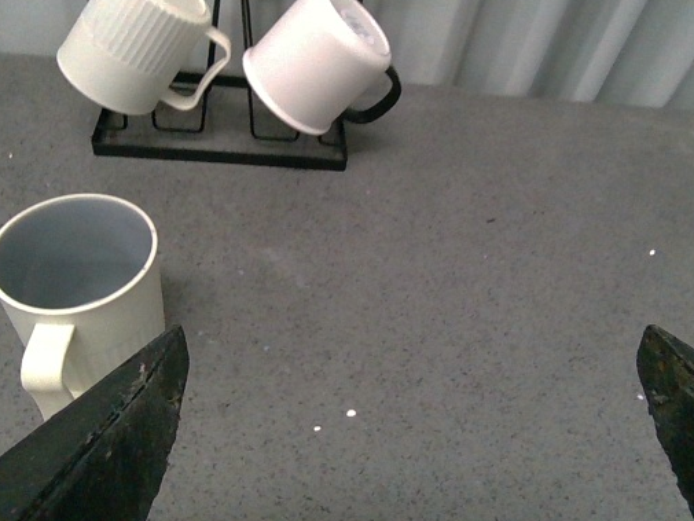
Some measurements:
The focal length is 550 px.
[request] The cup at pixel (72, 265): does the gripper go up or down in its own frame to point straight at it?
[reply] Shift down.
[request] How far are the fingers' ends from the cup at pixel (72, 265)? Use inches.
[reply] Something like 11.5 in.
